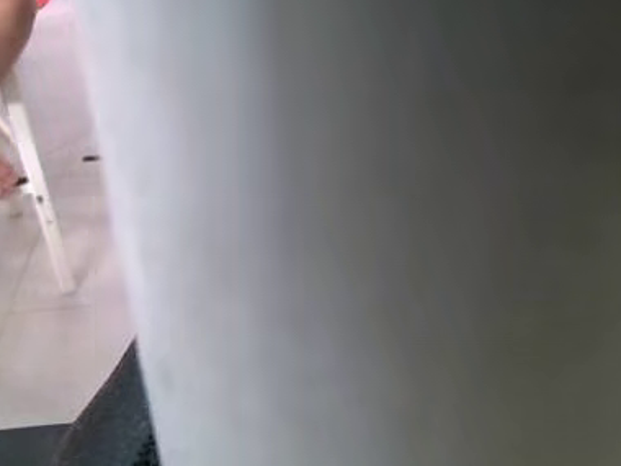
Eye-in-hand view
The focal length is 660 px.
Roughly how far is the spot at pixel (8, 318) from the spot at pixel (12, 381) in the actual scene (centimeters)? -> roughly 13.6 centimetres
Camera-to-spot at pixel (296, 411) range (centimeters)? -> The camera is 6.3 centimetres from the spot at pixel (296, 411).
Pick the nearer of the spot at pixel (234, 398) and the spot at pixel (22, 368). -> I'd say the spot at pixel (234, 398).
